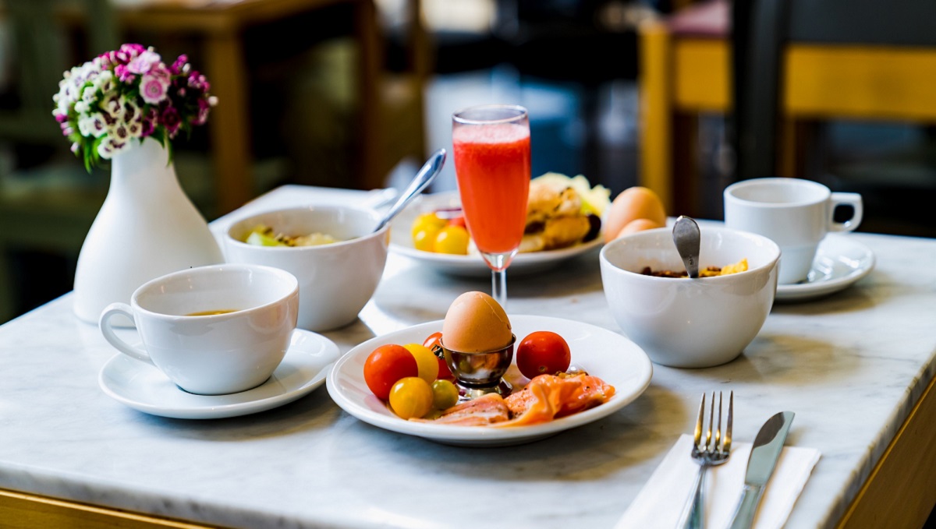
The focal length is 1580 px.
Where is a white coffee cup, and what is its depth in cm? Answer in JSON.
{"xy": [215, 333], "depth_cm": 103.0}
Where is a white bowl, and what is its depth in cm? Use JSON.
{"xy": [689, 302], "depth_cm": 106.7}
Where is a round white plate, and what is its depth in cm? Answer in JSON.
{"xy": [584, 355], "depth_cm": 109.0}
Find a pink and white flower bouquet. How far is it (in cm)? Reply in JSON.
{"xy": [129, 102], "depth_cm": 118.0}
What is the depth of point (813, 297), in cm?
121.6
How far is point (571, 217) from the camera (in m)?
1.299
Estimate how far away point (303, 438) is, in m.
1.024
